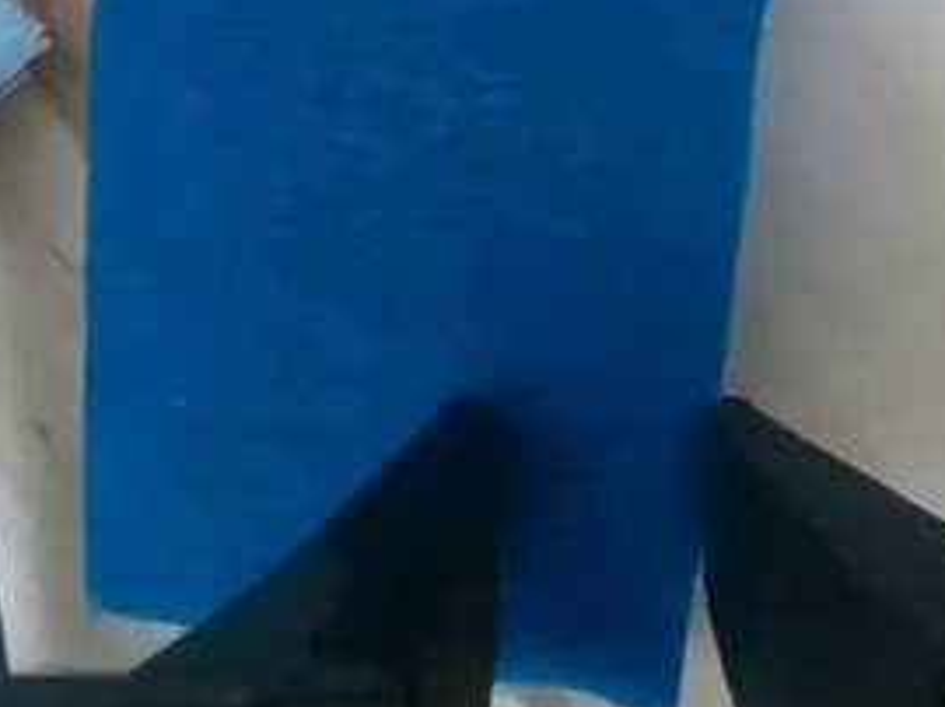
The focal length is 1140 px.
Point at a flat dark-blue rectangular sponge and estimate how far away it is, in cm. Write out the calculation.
Location: (421, 113)
Edge pixels: (92, 151), (746, 170)
Size in pixels = √((746 − 92)² + (170 − 151)²) = 654 px
Real size ≈ 6.2 cm
Depth = focal length × real size / size in pixels = 1140 × 6.2 / 654 = 10.8 cm
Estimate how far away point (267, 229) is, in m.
0.11
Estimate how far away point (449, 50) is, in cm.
10.3
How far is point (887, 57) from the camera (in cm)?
10.9
